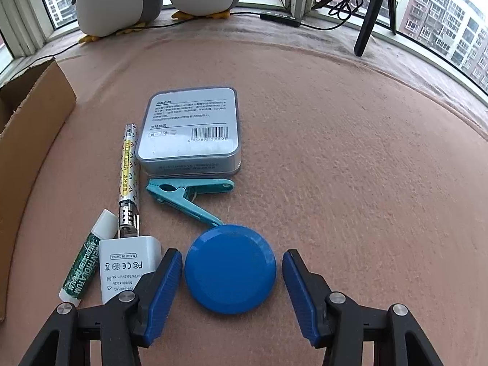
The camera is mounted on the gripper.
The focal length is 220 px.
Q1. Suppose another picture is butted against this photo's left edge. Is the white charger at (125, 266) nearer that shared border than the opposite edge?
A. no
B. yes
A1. B.

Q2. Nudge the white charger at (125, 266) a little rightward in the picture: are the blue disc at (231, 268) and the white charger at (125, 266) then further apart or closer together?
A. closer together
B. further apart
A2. A.

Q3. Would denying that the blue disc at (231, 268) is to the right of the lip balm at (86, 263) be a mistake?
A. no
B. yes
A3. B.

